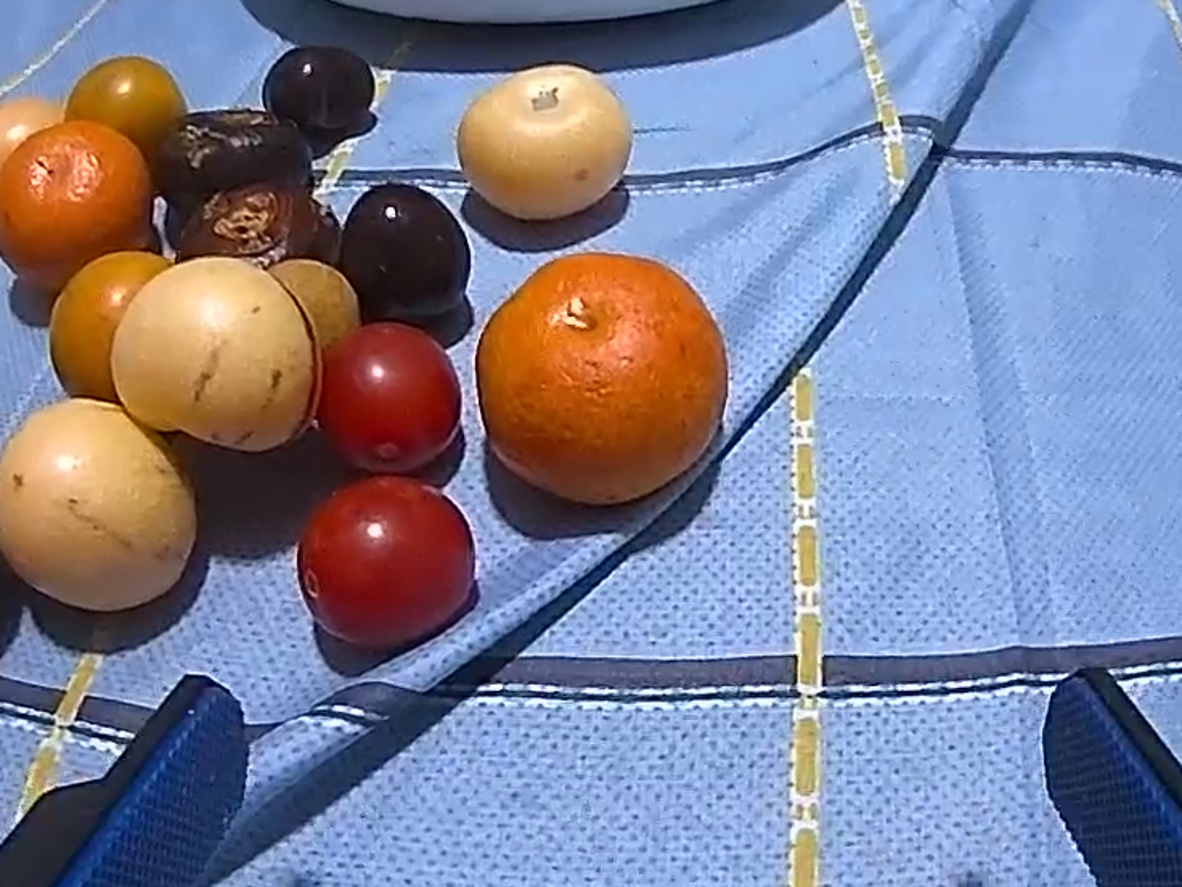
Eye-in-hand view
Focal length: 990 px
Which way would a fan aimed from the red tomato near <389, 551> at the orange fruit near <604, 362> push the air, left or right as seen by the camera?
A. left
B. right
B
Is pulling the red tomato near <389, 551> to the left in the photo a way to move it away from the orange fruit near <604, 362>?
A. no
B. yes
B
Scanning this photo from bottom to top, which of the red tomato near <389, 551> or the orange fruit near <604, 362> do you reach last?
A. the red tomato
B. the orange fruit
B
